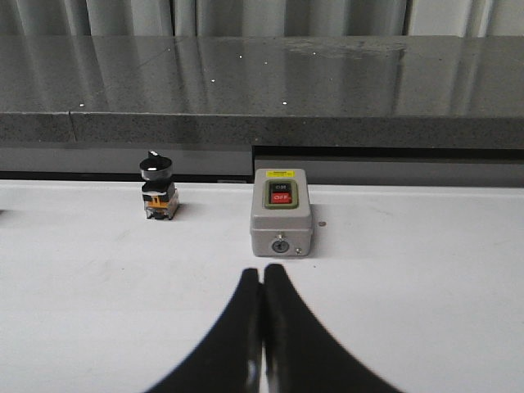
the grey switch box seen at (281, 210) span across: 0.055 m
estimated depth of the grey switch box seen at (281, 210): 0.380 m
